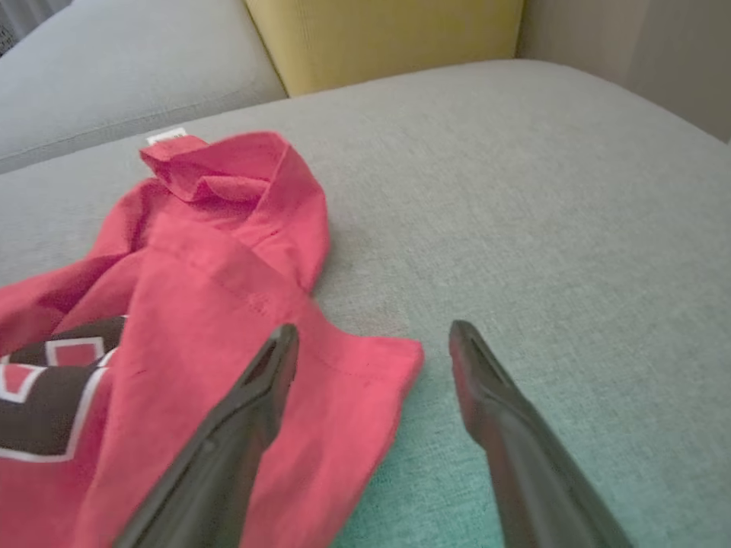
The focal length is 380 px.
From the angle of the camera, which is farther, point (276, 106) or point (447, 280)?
point (276, 106)

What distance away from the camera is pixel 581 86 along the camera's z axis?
12.96 inches

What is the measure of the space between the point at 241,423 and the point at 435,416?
0.085 metres

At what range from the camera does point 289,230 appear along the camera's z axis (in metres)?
0.183

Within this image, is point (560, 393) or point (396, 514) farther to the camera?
point (560, 393)

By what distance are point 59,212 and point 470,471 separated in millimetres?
289

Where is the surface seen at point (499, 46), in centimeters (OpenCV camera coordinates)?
(17.7, -29.8, 51.0)

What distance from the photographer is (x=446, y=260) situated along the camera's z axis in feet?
0.611

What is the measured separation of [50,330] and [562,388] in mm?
206

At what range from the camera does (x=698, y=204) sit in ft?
0.666

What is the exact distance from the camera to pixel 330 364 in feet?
0.467

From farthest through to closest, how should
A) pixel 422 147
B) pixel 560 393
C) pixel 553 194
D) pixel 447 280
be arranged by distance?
pixel 422 147 → pixel 553 194 → pixel 447 280 → pixel 560 393

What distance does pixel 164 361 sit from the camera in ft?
0.402

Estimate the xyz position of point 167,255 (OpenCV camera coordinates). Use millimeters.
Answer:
(-76, -7, 145)

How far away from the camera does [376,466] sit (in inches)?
4.60

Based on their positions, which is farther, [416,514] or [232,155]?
[232,155]

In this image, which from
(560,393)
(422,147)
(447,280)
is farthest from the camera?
(422,147)

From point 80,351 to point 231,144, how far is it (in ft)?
0.383

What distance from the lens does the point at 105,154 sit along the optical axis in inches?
12.22

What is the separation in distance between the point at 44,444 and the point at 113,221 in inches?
5.12

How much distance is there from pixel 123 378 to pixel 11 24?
12.842ft

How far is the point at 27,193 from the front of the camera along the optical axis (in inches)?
10.97

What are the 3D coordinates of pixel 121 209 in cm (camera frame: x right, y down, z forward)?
(-13.5, -3.5, 21.0)
